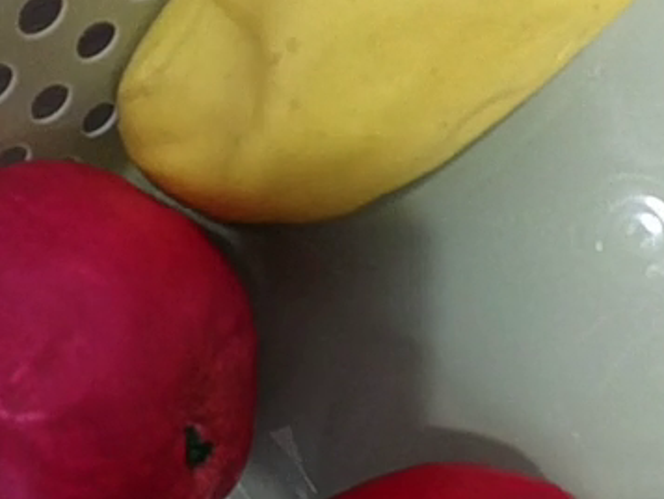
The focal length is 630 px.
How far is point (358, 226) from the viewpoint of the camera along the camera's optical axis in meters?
0.130

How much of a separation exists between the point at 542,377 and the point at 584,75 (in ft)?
0.207

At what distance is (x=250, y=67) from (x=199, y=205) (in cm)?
3.0

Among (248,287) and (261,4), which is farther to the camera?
(248,287)

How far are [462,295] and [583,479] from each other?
4.7 cm

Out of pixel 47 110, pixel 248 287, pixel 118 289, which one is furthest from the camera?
pixel 248 287

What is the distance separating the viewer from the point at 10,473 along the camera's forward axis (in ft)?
0.247

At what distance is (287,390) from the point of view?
13.5cm

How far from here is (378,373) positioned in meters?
0.129

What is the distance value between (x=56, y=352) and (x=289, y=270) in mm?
61

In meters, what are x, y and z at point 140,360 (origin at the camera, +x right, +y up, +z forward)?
(-0.028, -0.015, 0.086)

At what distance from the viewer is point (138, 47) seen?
0.111 meters

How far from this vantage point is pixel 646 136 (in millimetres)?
114

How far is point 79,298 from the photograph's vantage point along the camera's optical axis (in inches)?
3.35

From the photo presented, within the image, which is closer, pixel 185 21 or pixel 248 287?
pixel 185 21

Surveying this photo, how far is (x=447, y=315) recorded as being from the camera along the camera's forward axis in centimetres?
12.5

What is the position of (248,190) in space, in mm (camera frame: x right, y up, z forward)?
(-14, 10, 104)

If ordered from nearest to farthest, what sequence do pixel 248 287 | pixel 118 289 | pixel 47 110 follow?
pixel 118 289 → pixel 47 110 → pixel 248 287

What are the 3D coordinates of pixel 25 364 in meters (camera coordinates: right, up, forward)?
(-0.043, -0.014, 0.079)

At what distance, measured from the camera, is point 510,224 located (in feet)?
0.400

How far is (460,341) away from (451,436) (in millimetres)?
21

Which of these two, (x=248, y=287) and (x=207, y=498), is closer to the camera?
(x=207, y=498)

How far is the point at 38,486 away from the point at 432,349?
0.081 meters
